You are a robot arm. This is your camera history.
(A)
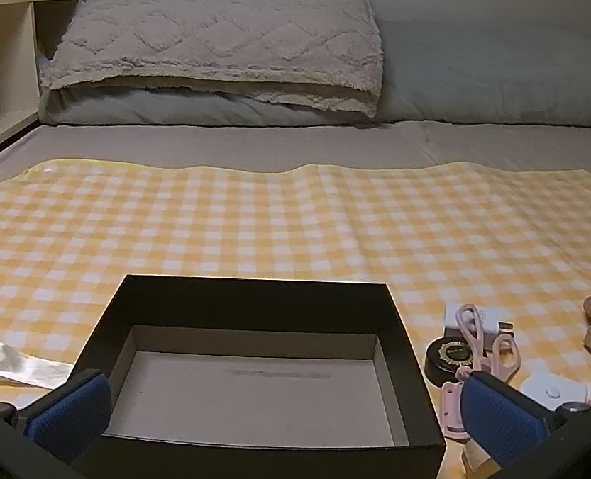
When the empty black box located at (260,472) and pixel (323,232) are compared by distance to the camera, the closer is the empty black box located at (260,472).
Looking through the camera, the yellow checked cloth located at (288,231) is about 61.6 centimeters away.
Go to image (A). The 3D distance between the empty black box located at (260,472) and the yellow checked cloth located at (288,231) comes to 41.0 centimeters.
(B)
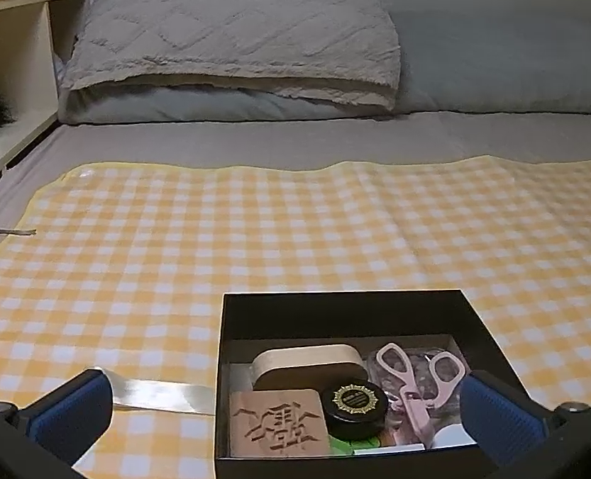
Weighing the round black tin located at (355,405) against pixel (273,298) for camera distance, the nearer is the round black tin located at (355,405).
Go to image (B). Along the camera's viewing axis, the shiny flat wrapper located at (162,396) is 36.9 centimeters out.
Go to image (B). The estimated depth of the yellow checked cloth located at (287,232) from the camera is 64.5 centimeters.
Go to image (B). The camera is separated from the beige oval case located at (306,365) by 36.2 centimeters.
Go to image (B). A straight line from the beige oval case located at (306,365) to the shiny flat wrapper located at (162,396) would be 10.9 centimeters long.
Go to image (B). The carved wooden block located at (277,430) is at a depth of 31.7 centimeters.
